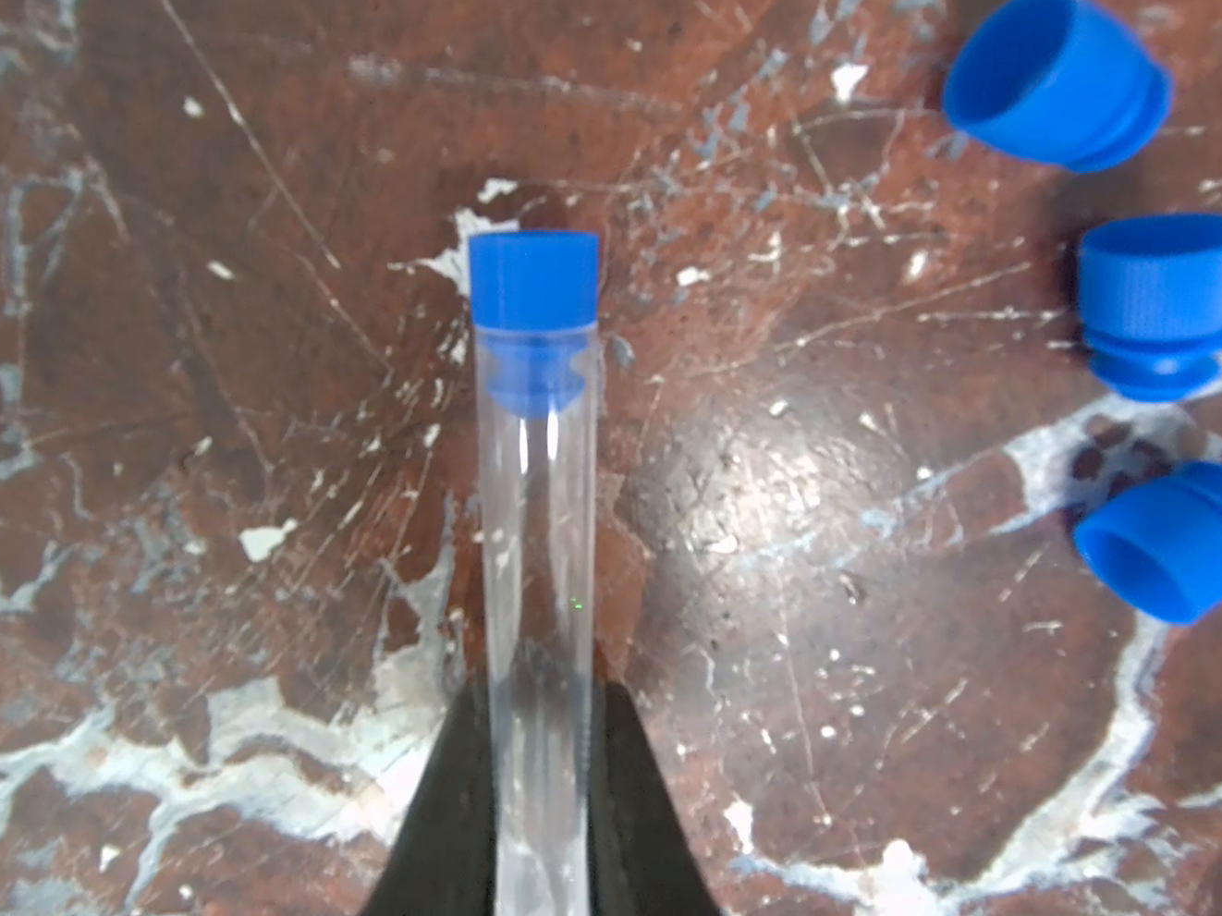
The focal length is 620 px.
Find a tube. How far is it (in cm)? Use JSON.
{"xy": [538, 355], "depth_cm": 8.3}
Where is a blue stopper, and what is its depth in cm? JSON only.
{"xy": [1167, 270], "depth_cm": 7.2}
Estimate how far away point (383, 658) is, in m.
0.096
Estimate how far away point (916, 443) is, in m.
0.091
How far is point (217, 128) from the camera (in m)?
0.078
